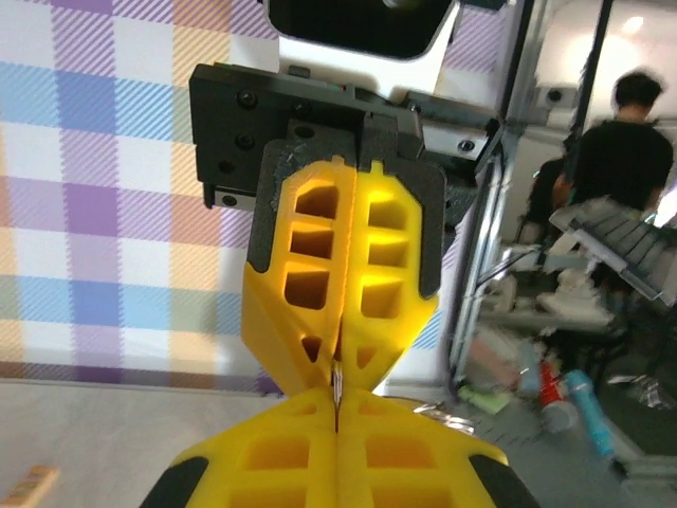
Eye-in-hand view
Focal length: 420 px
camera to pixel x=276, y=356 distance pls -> 10.2 centimetres
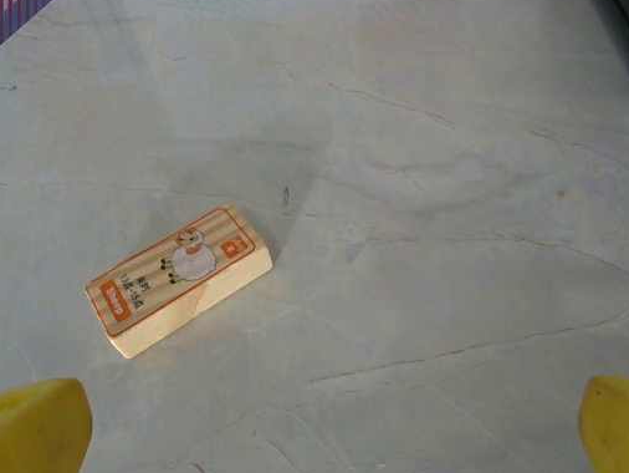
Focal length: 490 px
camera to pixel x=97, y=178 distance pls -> 22.7 centimetres
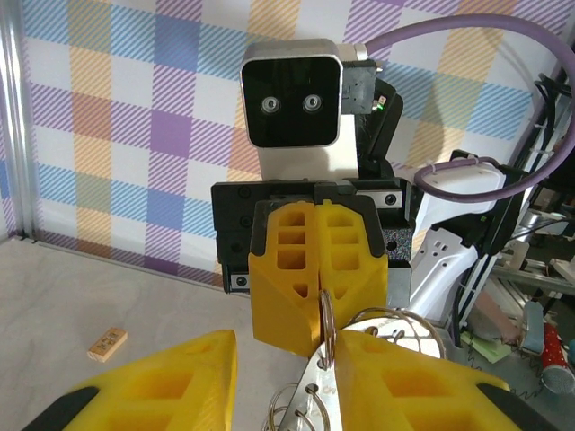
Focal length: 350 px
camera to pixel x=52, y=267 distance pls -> 73.3 centimetres
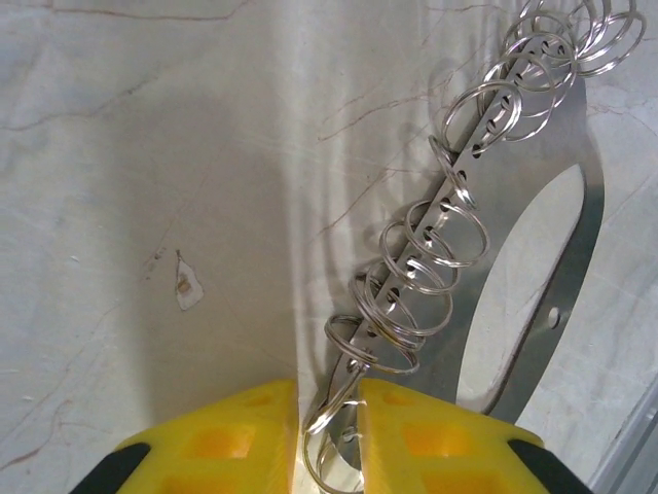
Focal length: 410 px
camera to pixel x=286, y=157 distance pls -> 9.0 centimetres
